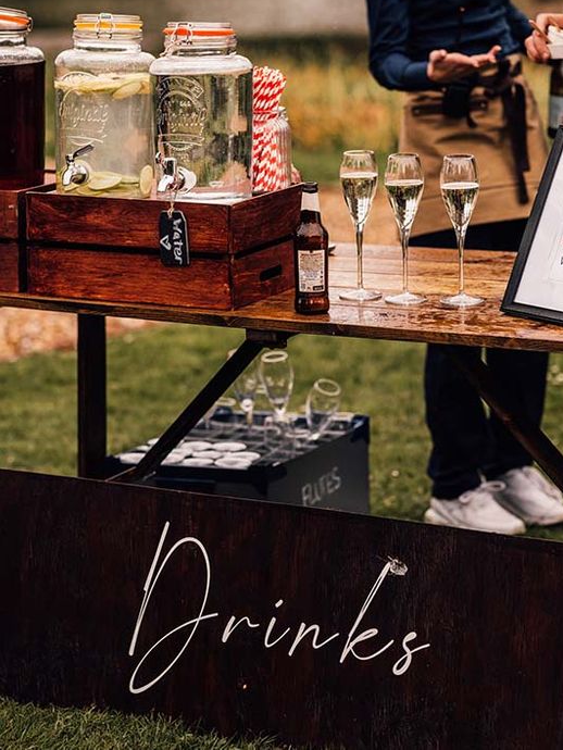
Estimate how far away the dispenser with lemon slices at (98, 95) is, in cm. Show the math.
Opposite edges: (104, 13), (104, 195)
True size: about 39.0 cm
Apparent size = 195 - 13 = 182 px
Focal length: about 1460 px
Distance = focal length * true size / apparent size = 1460 * 39.0 / 182 = 312.9 cm
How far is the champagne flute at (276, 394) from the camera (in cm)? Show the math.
Opposite edges: (267, 350), (284, 428)
True size: about 23.2 cm
Apparent size = sqrt((284 - 267)^2 + (428 - 350)^2) = 80 px
Distance = focal length * true size / apparent size = 1460 * 23.2 / 80 = 423.4 cm
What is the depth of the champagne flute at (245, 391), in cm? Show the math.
Opposite edges: (257, 358), (245, 420)
True size: about 18.8 cm
Apparent size = sqrt((257 - 245)^2 + (420 - 358)^2) = 63 px
Distance = focal length * true size / apparent size = 1460 * 18.8 / 63 = 435.7 cm
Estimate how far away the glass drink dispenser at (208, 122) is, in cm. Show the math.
Opposite edges: (201, 22), (201, 199)
True size: about 37.2 cm
Apparent size = 199 - 22 = 177 px
Distance = focal length * true size / apparent size = 1460 * 37.2 / 177 = 306.8 cm
